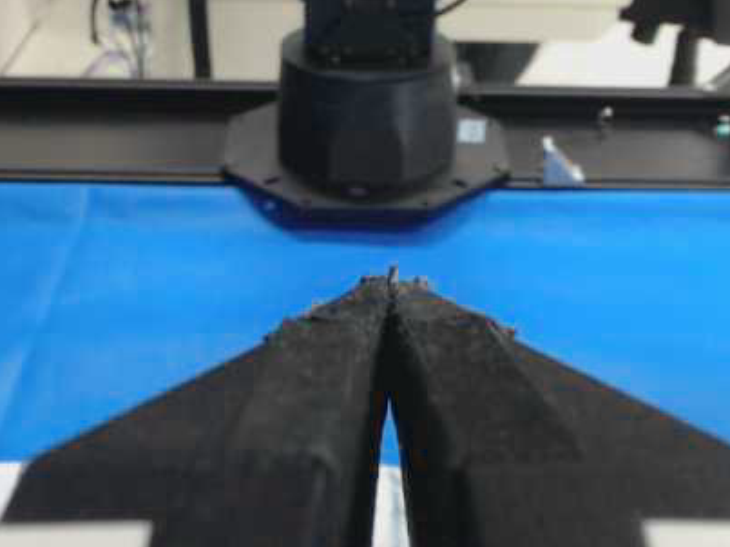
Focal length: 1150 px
**Question:** Can you tell how far pixel x=234, y=254 is from the camera? Roughly is fine.
**Answer:** 77 centimetres

**Question:** what depth is pixel x=422, y=252 at
Roughly is fine.
**Answer:** 78 centimetres

**Question:** Which one is less deep in the scene, pixel x=247, y=15 or pixel x=276, y=381?
**Answer:** pixel x=276, y=381

